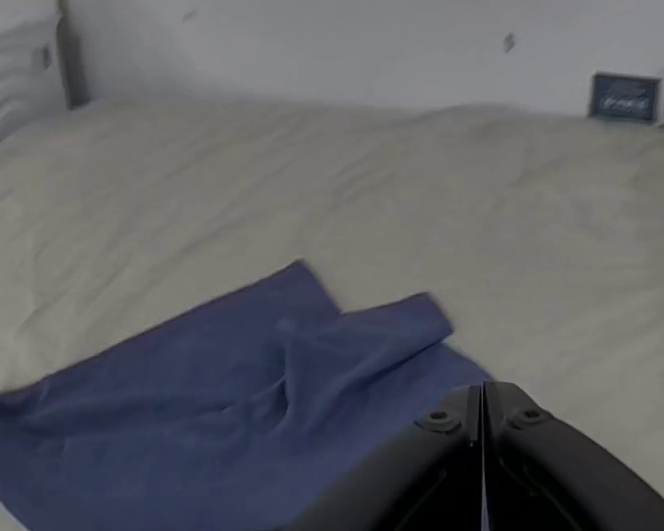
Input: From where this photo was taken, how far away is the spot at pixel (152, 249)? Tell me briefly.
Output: About 627 mm from the camera.
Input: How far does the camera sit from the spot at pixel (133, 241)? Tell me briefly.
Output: 652 mm or so.
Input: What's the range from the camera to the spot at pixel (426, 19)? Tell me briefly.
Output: The depth is 1012 mm.
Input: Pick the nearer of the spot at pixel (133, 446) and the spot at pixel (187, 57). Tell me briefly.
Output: The spot at pixel (133, 446) is the nearer one.
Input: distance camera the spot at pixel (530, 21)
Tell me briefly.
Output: Around 909 mm.
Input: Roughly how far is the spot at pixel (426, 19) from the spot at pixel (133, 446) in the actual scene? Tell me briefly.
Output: They're about 1076 mm apart.
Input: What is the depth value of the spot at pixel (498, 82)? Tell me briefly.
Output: Depth: 1027 mm.
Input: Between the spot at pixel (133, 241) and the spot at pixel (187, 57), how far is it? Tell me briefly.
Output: 957 mm or so.
